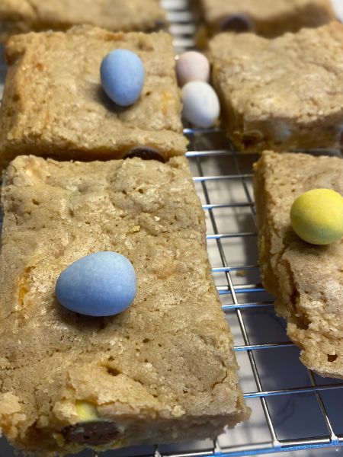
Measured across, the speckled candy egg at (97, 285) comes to 0.018 m.
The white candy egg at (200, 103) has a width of 0.015 m.
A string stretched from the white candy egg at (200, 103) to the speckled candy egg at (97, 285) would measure 0.115 m.
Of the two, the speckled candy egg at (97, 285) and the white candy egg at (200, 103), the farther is the white candy egg.
